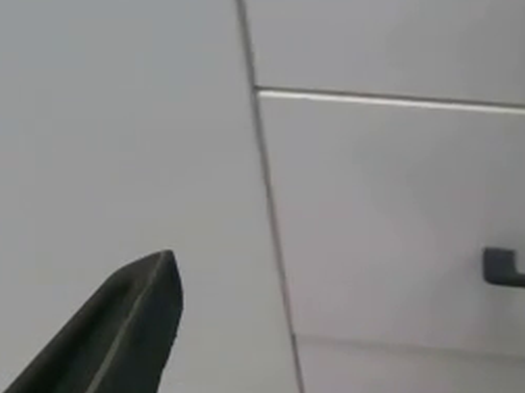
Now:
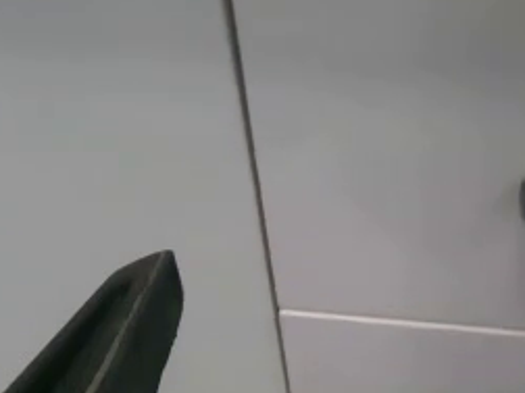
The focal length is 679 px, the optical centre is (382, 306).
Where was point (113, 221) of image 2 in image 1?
out of view
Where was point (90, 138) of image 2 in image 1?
out of view
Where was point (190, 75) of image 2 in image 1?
out of view
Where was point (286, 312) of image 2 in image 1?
[266, 89]
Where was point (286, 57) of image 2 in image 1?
out of view
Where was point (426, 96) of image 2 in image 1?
out of view
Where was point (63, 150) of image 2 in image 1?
out of view
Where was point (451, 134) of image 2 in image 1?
out of view
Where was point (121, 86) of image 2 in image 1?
out of view
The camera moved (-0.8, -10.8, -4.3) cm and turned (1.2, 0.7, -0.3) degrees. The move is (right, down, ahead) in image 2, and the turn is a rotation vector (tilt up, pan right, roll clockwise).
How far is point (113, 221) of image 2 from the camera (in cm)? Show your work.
Match in image 1: out of view, so can't triangulate
Depth by eye ≈ 34.1 cm
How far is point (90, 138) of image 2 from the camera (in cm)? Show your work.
Match in image 1: out of view, so can't triangulate
Depth by eye ≈ 30.1 cm
